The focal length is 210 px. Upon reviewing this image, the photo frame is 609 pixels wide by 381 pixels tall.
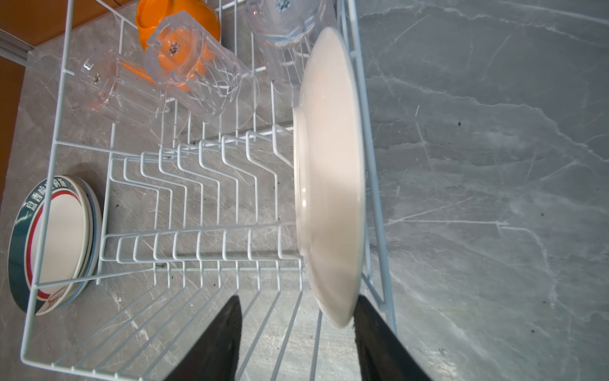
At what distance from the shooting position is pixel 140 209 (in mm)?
336

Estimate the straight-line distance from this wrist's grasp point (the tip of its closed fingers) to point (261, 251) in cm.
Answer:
17.6

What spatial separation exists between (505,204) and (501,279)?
0.204 ft

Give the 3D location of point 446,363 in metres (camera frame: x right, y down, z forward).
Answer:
(0.135, 0.151, 0.193)

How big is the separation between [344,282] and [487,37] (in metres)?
0.28

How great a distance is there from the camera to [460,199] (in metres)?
0.21

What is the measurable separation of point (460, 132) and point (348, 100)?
0.20 metres

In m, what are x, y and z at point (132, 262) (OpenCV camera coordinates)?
(-0.249, 0.109, 0.322)

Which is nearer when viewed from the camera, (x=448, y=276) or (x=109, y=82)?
(x=448, y=276)

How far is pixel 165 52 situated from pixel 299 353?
1.035ft

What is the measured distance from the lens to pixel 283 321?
0.24 m

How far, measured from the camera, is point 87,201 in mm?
334

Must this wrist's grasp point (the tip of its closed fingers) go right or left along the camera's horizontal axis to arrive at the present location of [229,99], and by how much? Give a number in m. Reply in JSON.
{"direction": "left", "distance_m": 0.073}

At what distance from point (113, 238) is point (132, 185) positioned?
0.279 ft

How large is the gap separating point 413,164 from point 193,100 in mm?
234

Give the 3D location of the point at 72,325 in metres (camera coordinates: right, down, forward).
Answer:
(-0.368, 0.216, 0.349)

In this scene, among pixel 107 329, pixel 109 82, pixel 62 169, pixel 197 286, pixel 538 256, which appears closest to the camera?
pixel 538 256

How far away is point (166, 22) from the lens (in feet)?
0.65

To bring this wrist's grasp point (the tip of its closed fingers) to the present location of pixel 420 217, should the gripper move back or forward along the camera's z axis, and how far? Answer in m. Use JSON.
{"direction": "forward", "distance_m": 0.120}

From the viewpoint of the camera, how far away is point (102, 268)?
0.34 metres

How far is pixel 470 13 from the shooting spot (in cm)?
22.5

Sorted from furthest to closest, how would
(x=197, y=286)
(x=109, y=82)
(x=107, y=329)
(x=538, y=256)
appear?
1. (x=107, y=329)
2. (x=197, y=286)
3. (x=109, y=82)
4. (x=538, y=256)

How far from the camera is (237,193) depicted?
0.928ft

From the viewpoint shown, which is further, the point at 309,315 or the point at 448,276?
the point at 309,315

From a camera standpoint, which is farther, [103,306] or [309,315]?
[103,306]

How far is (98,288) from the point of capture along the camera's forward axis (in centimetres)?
34.2

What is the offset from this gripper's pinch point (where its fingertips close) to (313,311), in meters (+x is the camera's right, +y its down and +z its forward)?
(0.019, 0.080, 0.140)
